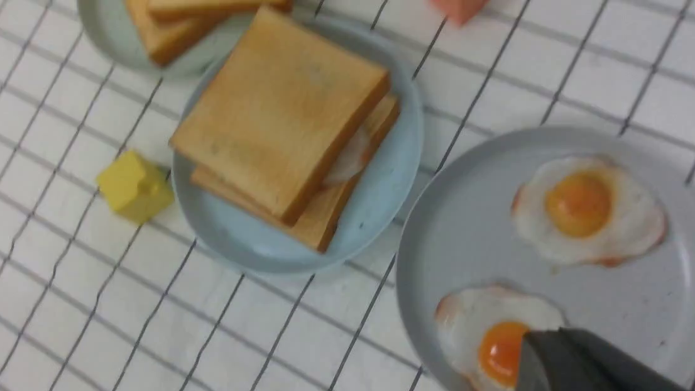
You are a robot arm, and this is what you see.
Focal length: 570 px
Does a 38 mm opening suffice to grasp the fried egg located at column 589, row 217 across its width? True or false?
False.

